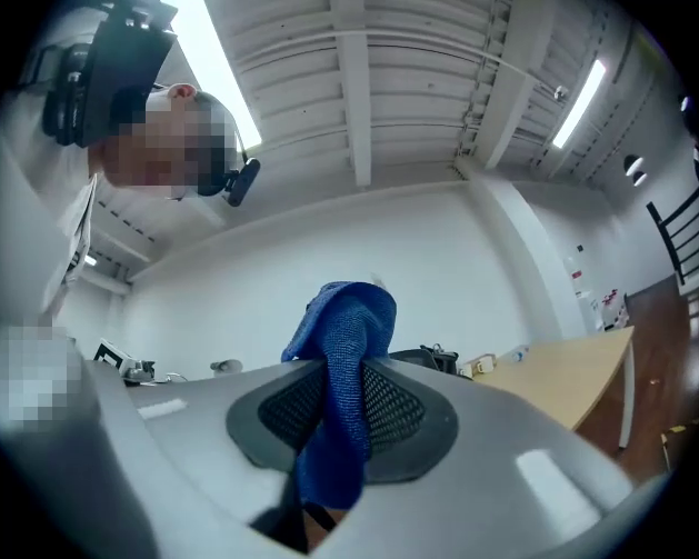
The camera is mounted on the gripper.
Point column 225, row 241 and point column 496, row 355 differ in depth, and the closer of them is point column 496, row 355.
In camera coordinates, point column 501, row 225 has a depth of 4 ft.
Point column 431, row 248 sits 4 ft from the camera.
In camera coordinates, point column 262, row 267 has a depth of 5 ft.
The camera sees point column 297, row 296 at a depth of 4 ft.
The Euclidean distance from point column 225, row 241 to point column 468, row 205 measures 8 ft.
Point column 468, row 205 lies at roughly 5 ft from the camera.
